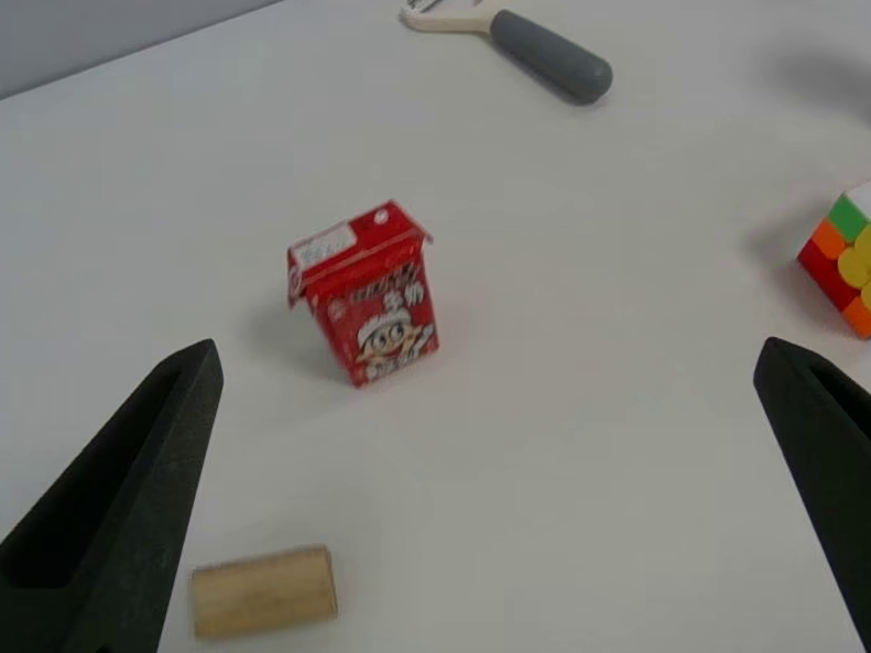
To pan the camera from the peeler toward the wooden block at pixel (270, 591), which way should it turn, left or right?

Left

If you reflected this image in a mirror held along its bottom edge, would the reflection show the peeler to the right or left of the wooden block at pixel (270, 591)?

Right

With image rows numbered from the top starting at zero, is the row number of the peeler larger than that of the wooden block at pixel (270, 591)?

No

